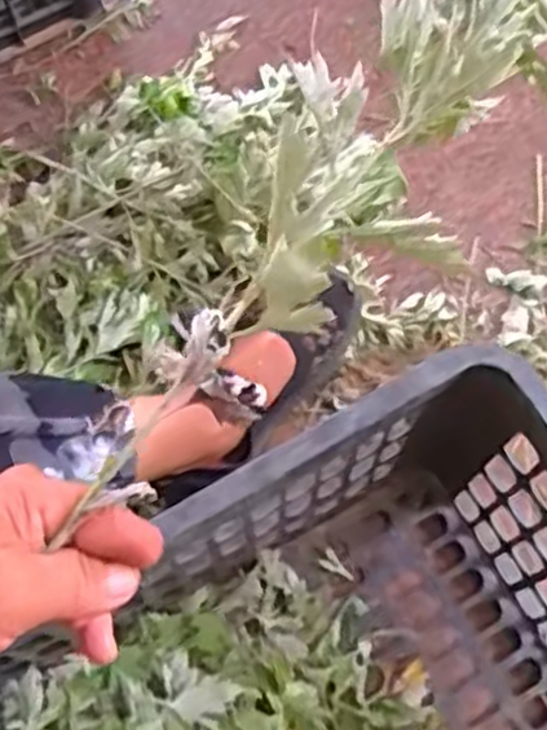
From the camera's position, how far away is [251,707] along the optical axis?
631 millimetres

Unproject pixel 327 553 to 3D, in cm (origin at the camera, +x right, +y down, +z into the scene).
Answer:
(4.2, 14.4, 72.3)

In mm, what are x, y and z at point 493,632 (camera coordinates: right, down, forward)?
(167, 197, 715)

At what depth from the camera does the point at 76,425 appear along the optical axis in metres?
0.53

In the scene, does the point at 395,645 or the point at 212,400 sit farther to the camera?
the point at 395,645

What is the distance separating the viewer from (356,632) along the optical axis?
2.281 feet

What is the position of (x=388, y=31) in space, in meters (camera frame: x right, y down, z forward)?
(0.049, -0.141, 0.346)

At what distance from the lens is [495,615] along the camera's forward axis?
718 mm

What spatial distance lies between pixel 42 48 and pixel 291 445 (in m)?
0.64

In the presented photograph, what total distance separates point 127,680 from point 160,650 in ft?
0.11

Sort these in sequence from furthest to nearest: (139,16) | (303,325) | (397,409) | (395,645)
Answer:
(139,16) → (395,645) → (397,409) → (303,325)

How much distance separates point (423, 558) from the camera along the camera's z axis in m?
0.73

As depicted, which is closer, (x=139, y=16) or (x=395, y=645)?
(x=395, y=645)

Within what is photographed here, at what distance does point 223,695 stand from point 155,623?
7.0 cm

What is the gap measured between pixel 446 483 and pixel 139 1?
619 mm

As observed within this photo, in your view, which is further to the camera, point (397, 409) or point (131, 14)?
point (131, 14)

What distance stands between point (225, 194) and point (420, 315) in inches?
8.59

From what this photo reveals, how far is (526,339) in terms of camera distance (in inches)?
31.49

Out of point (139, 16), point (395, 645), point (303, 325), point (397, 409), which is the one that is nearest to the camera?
point (303, 325)

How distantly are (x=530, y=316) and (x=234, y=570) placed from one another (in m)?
0.35

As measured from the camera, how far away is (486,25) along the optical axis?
33.9cm

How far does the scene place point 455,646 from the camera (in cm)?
71.9

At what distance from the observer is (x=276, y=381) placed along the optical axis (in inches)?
27.29
